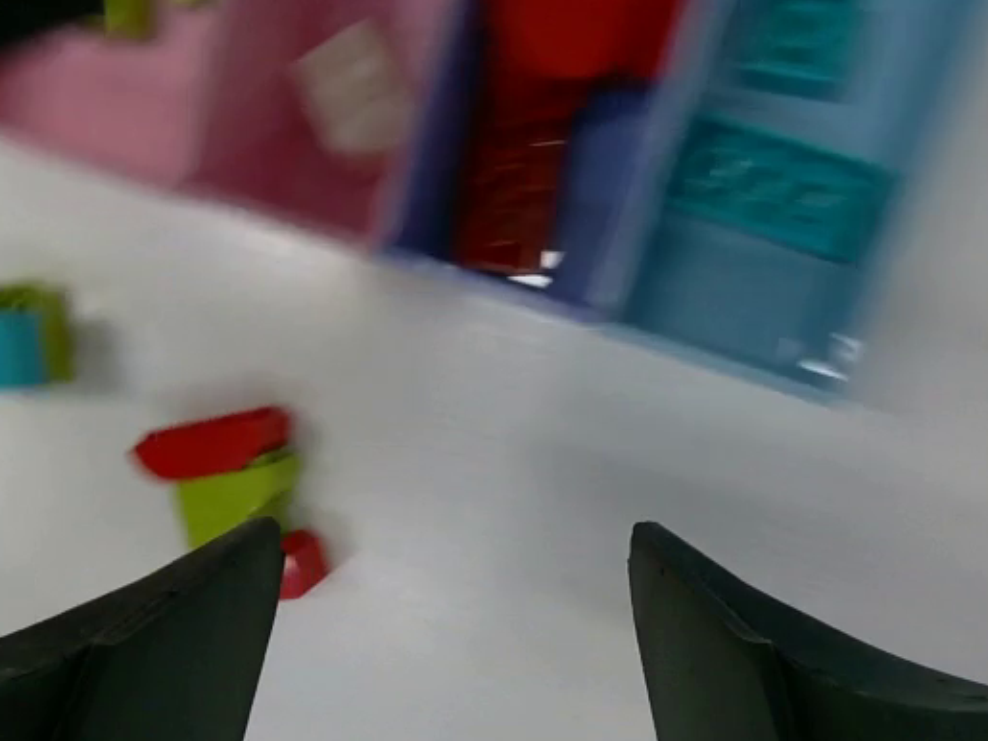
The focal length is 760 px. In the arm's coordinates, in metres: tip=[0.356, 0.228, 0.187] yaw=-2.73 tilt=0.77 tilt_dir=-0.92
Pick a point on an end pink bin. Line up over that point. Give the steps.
End pink bin: pixel (198, 110)
Going straight down, the gripper lands at: (563, 435)
Offset right in the image ≈ -0.113 m
Offset up in the image ≈ 0.115 m
Image right, in the arm's axes = (cos(yaw), sin(yaw)) = (cos(-2.73), sin(-2.73)) = (-0.916, -0.400)
Image up, in the arm's axes = (-sin(yaw), cos(yaw)) = (0.400, -0.916)
Move = offset right · image right + offset up · image up = -0.113 · (-0.916, -0.400) + 0.115 · (0.400, -0.916) = (0.150, -0.060) m
New position = tip + move = (0.356, 0.228) + (0.150, -0.060) = (0.506, 0.168) m
Length of the move = √(0.150² + (-0.060)²) = 0.162 m
Lined up before the move (within 0.02 m)? 0.162 ≥ 0.02, so no
